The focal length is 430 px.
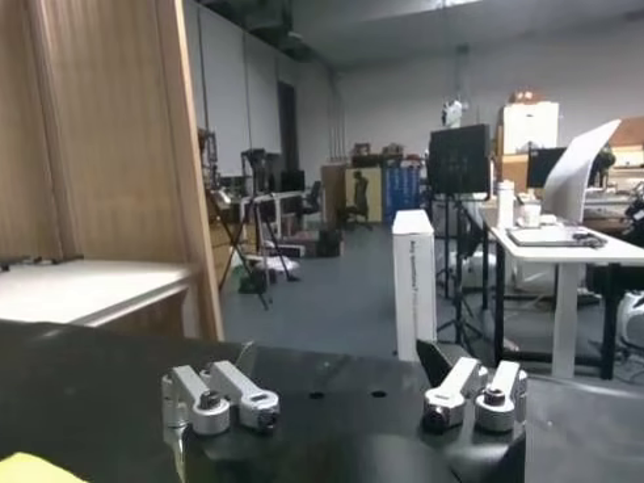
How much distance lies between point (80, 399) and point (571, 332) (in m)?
1.367

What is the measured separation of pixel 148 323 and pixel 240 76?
250.99 inches

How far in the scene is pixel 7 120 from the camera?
192.6 cm

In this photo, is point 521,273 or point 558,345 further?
point 521,273

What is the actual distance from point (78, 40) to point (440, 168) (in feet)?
5.496

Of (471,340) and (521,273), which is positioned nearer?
(471,340)

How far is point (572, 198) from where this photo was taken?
2157 mm

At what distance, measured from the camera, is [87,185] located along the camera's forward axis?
1.714 meters

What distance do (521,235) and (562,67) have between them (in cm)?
712.1

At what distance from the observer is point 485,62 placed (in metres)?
7.423

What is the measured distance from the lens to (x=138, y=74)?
5.293 ft

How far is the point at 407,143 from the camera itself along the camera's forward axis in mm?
7822

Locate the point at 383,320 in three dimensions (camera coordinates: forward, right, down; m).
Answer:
(3.087, 0.438, 0.567)

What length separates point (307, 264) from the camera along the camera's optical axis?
5006mm

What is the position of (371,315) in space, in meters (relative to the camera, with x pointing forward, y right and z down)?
(3.221, 0.369, 0.553)

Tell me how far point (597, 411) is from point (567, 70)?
819.7 cm

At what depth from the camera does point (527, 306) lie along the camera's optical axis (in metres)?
3.183

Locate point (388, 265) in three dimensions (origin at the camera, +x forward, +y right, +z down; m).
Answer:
(4.733, 0.726, 0.267)

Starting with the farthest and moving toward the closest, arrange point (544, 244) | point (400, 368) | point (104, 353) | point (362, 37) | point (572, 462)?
point (362, 37)
point (544, 244)
point (104, 353)
point (400, 368)
point (572, 462)

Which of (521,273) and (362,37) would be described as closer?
(521,273)

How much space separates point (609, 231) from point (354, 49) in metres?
6.310

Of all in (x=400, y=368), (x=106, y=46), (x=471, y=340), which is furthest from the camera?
(x=471, y=340)

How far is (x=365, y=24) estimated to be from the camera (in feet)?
21.899
